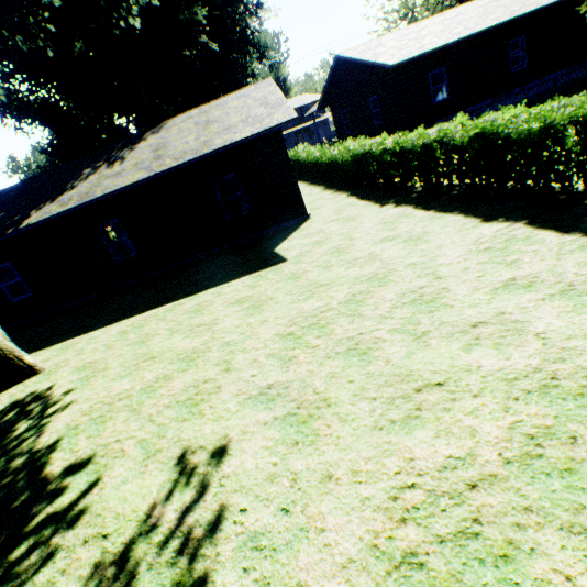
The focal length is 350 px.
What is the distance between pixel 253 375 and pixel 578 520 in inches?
157

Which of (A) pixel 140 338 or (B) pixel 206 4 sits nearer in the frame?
(A) pixel 140 338

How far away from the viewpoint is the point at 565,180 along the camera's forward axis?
703 centimetres

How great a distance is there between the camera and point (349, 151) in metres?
16.3

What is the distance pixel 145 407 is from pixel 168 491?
209cm

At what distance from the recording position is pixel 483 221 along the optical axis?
7.92 m

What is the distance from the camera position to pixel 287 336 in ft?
20.4

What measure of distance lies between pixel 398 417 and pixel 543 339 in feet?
6.41

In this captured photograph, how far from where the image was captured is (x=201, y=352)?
6809mm

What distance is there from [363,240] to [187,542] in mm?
7922

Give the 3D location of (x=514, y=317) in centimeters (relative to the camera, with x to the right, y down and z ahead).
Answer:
(287, 31, 467)

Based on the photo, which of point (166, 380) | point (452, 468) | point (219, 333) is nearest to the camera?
point (452, 468)

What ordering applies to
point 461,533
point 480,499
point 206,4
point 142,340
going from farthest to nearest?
point 206,4, point 142,340, point 480,499, point 461,533

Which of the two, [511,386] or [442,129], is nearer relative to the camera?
[511,386]

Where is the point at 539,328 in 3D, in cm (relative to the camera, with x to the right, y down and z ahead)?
(295, 42, 434)

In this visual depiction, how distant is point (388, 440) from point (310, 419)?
0.98 meters

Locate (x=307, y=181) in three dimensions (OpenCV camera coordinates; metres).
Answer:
(0.95, -8.14, 25.98)

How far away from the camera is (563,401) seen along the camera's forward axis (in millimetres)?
3352

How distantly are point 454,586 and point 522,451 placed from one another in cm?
127

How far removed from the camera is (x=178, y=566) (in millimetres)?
3087

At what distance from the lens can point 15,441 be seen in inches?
240

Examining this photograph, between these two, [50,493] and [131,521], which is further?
[50,493]

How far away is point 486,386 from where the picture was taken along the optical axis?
3.80m
